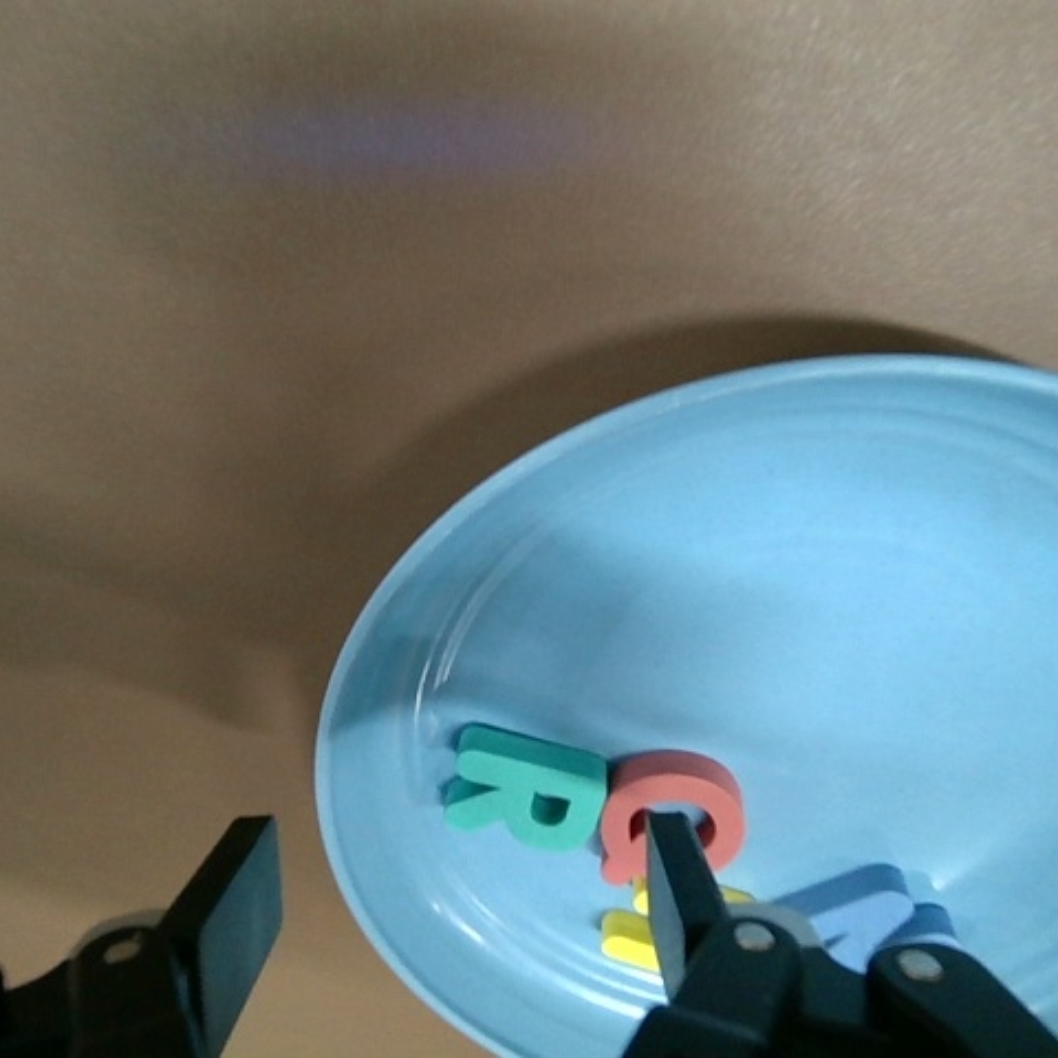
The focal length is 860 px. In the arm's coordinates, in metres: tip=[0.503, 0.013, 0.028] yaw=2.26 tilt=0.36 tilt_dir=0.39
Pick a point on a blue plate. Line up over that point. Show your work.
Blue plate: at (902, 585)
Going straight down, the gripper lands at: (478, 761)
Gap right in the picture ≈ 0.082 m
Gap up in the picture ≈ 0.043 m
Picture right, in the arm's axes = (cos(yaw), sin(yaw)) = (cos(2.26), sin(2.26)) = (-0.636, 0.772)
Picture up, in the arm's axes = (-sin(yaw), cos(yaw)) = (-0.772, -0.636)
Move = gap right × picture right + gap up × picture up = 0.082 × (-0.636, 0.772) + 0.043 × (-0.772, -0.636) = (-0.085, 0.036) m
Target = tip + move = (0.503, 0.013) + (-0.085, 0.036) = (0.418, 0.049) m
Distance to move = √((-0.085)² + 0.036²) = 0.092 m
Lined up to begin with (within 0.02 m)? 0.092 ≥ 0.02, so no
